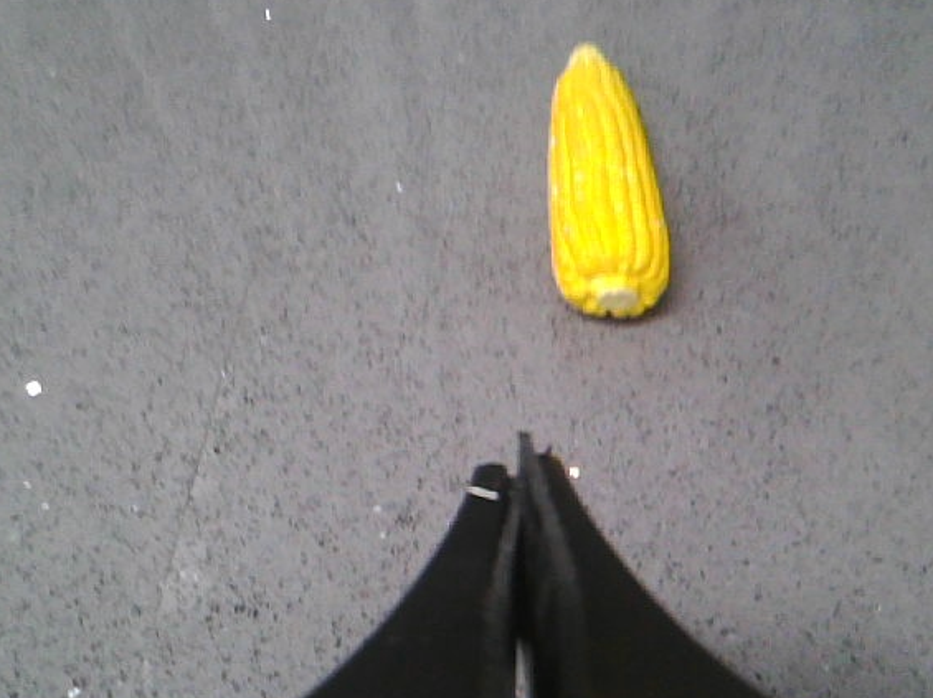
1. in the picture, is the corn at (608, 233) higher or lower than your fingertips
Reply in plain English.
The corn at (608, 233) is higher in the picture.
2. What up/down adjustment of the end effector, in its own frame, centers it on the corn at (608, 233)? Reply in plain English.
The gripper's vertical error to the corn at (608, 233), expressed in its own frame, is 2.2cm down.
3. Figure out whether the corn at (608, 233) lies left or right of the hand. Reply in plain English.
To bring the tool in line with the corn at (608, 233), nudge it right.
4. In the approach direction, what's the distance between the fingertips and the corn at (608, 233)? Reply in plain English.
Only counting the approach direction, the corn at (608, 233) is forward of the fingertip plane by 23.2cm.
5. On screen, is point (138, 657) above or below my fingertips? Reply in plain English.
In the shot, point (138, 657) is below the fingertips.
